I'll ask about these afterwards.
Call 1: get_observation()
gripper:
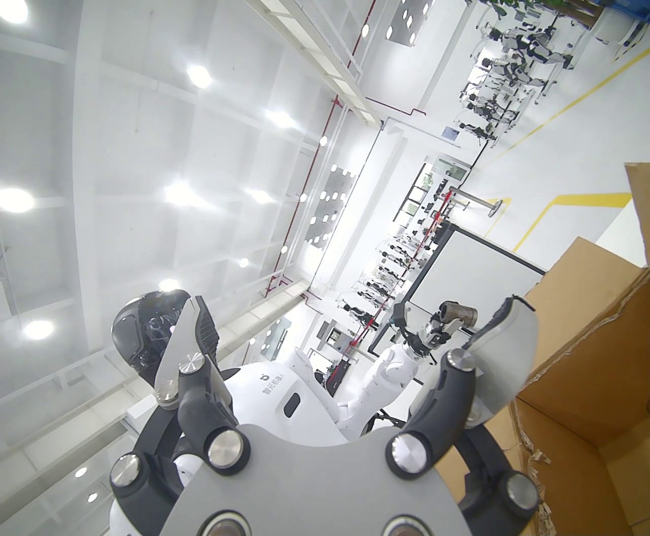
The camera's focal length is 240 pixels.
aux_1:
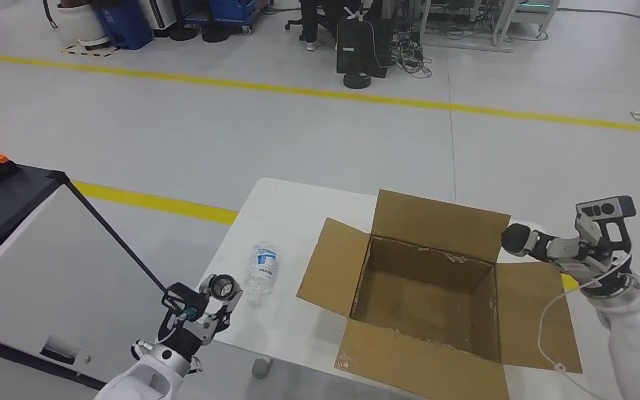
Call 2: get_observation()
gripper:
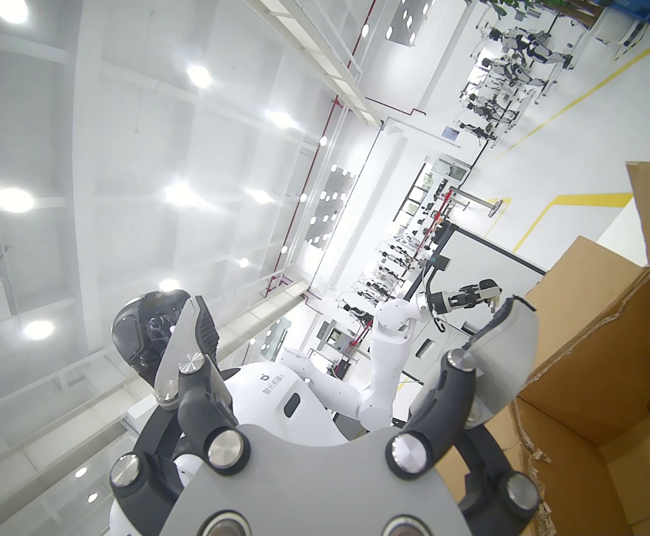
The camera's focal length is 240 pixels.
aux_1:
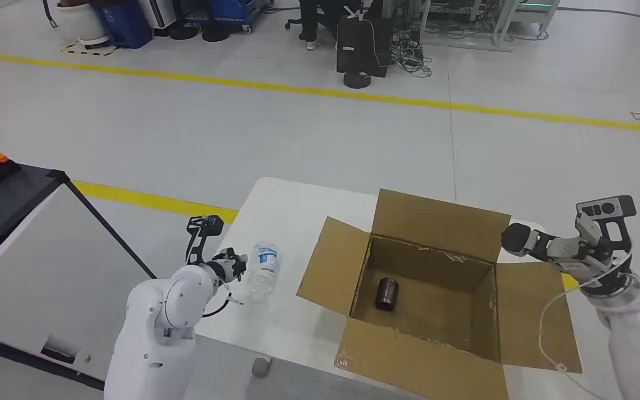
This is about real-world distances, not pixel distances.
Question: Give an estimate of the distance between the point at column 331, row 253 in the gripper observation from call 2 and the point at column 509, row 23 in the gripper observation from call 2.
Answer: 5.24 meters or so.

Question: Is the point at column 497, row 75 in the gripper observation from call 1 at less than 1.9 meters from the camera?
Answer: Nope

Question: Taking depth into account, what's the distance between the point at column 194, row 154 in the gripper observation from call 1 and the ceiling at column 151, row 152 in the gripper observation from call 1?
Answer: Around 0.49 meters, point to point.

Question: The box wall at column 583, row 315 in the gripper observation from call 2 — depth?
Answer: The camera is 0.27 meters from the box wall at column 583, row 315 in the gripper observation from call 2.

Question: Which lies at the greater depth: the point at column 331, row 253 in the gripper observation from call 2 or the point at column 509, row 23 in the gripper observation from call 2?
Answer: Looks like the point at column 331, row 253 in the gripper observation from call 2.

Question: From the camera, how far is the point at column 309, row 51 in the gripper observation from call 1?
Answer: It's roughly 3.47 meters from the lens.

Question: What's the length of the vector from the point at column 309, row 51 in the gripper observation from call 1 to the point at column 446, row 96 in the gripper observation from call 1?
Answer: Roughly 2.72 meters in a straight line.

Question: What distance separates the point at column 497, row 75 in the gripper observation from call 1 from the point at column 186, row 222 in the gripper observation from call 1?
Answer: That's roughly 5.48 meters.

